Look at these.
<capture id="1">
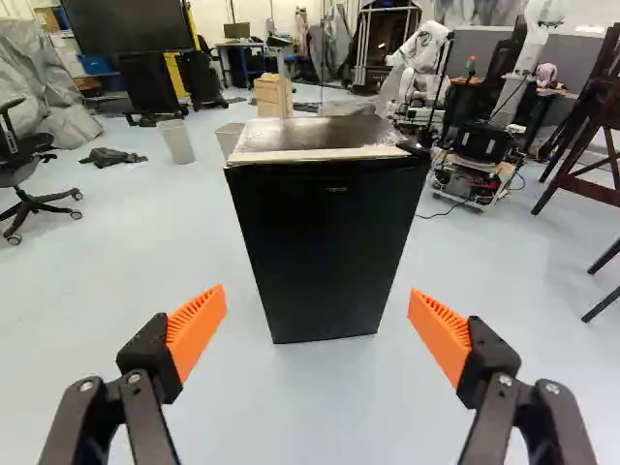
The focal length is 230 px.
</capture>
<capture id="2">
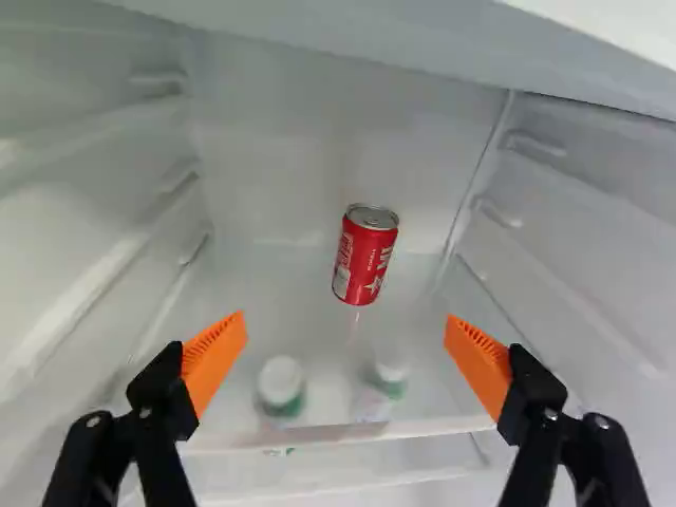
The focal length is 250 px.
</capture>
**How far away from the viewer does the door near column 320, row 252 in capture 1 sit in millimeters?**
682 millimetres.

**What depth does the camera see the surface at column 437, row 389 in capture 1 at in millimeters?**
891 millimetres.

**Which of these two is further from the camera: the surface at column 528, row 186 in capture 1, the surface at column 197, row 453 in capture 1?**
The surface at column 528, row 186 in capture 1.

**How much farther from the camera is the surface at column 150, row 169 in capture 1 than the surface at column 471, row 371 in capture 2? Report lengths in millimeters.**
2353 millimetres.

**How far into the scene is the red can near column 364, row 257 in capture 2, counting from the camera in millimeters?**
254 millimetres.

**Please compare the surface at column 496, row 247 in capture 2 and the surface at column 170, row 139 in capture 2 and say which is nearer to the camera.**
The surface at column 170, row 139 in capture 2.

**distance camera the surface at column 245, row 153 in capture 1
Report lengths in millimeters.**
555 millimetres.

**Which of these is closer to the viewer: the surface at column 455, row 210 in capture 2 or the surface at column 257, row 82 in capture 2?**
The surface at column 257, row 82 in capture 2.

